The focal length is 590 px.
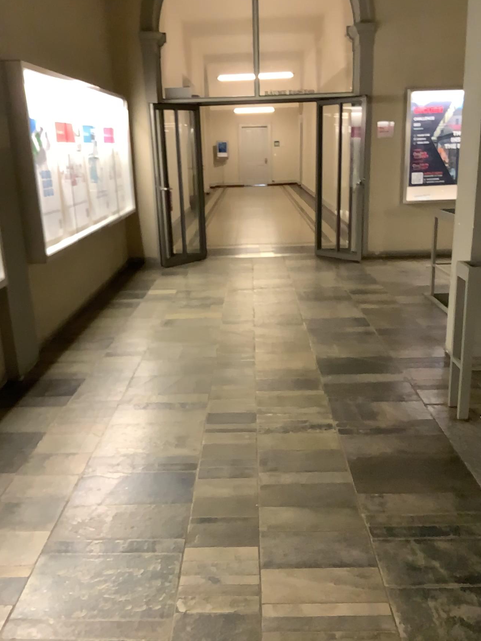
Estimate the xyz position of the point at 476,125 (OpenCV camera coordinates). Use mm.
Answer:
(1545, -1279, 3883)

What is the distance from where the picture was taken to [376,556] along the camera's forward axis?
2.35m

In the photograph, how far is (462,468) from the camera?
116 inches

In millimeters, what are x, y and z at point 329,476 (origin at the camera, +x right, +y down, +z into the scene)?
(434, 764, 2915)

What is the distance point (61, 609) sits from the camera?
83.8 inches

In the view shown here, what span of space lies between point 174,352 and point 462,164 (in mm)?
2527

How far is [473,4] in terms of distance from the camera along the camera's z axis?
3.69 meters

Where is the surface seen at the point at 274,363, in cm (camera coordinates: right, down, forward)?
(25, 32, 442)

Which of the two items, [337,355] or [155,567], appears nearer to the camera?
[155,567]

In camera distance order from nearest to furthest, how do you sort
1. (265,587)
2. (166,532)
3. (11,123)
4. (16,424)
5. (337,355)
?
(265,587), (166,532), (16,424), (11,123), (337,355)

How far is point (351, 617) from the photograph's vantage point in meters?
2.06

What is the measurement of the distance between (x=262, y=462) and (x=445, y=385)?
4.40 ft

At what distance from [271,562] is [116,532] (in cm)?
68

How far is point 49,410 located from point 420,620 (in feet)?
8.34

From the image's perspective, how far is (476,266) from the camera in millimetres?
3606

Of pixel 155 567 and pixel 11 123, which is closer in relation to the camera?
pixel 155 567

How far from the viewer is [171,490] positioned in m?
2.84

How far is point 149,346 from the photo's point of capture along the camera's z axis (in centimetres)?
485

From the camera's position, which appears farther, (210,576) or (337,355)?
(337,355)

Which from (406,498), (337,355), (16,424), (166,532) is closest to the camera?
(166,532)

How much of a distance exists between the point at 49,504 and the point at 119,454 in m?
0.51

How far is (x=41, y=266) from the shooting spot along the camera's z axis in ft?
15.1

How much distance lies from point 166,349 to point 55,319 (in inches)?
39.5
